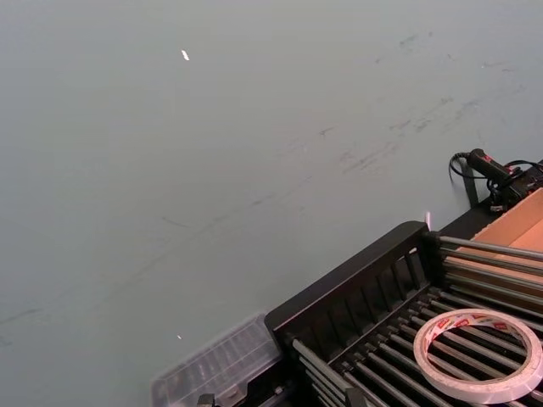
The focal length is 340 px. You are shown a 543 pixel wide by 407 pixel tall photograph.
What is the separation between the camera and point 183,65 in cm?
36.3

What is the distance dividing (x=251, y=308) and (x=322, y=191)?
186 mm

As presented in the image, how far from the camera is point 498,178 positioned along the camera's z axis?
1.694 feet

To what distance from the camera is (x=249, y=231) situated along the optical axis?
1.420 ft

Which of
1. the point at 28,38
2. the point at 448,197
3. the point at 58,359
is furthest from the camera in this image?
the point at 448,197

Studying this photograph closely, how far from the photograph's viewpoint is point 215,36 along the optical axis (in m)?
0.37

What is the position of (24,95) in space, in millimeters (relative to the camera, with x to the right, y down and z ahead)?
(-244, -106, 325)

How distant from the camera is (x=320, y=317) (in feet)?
1.27

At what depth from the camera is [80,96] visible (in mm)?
340

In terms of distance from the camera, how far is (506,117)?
580 mm

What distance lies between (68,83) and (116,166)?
93 mm

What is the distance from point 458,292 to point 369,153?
0.21 metres

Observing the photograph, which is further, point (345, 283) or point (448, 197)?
point (448, 197)

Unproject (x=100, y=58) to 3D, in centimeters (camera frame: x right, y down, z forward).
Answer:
(-17.6, -14.7, 33.7)

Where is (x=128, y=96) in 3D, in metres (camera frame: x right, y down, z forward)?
(-0.154, -0.114, 0.353)

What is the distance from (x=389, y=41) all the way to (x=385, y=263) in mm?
299

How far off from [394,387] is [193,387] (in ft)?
0.74

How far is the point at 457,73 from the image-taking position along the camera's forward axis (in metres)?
0.52

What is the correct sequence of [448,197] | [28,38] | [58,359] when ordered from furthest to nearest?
[448,197] > [58,359] > [28,38]

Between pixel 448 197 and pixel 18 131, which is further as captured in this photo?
pixel 448 197

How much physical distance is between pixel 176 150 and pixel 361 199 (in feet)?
0.87

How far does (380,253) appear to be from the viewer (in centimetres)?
40.6
